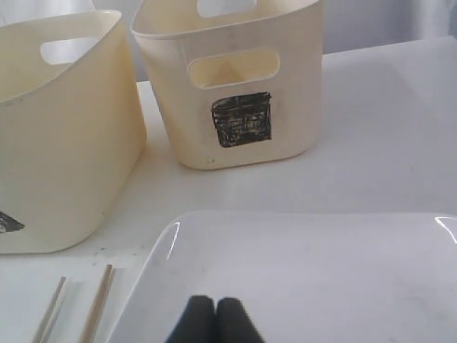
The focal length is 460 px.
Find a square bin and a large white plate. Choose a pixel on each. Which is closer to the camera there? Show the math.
Square bin: pixel (244, 84), depth: about 40.3 cm
Large white plate: pixel (336, 280), depth: about 32.6 cm
Compare the depths: 32.6 < 40.3
Answer: large white plate
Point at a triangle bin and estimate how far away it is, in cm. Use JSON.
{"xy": [39, 159], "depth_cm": 35.6}
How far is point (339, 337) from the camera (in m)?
0.29
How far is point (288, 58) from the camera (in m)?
0.39
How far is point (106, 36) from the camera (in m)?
0.42
